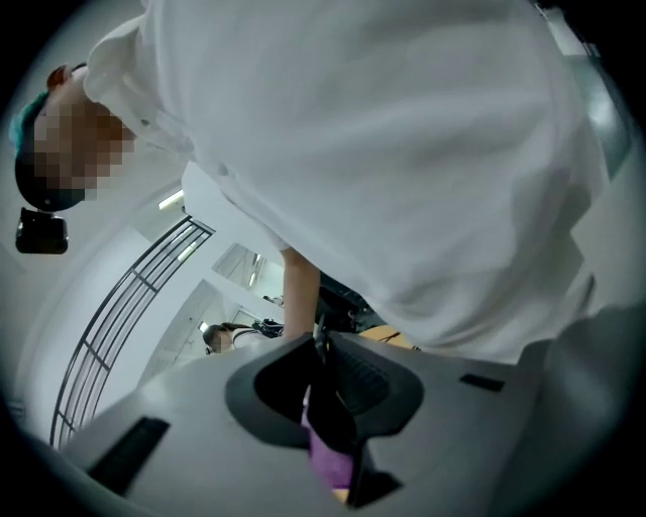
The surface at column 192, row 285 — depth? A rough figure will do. Maybe 210 cm.
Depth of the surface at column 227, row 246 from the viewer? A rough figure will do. It's about 280 cm away.
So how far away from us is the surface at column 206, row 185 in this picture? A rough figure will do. It's roughly 214 cm from the lens.
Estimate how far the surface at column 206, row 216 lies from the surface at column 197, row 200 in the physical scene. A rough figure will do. I get 38 cm.
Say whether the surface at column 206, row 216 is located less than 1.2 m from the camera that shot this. No
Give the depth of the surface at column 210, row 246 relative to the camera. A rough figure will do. Roughly 261 cm from the viewpoint.
